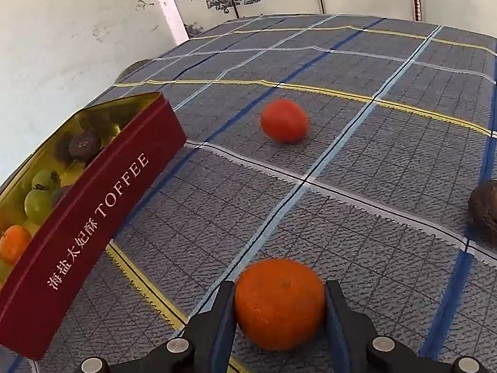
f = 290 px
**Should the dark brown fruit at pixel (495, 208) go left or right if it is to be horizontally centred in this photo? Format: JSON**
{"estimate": "left"}

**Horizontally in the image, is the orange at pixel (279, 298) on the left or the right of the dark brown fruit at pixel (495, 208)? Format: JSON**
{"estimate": "left"}

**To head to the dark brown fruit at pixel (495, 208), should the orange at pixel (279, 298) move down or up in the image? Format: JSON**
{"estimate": "up"}

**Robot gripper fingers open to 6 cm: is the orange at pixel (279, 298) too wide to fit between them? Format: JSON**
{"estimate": false}

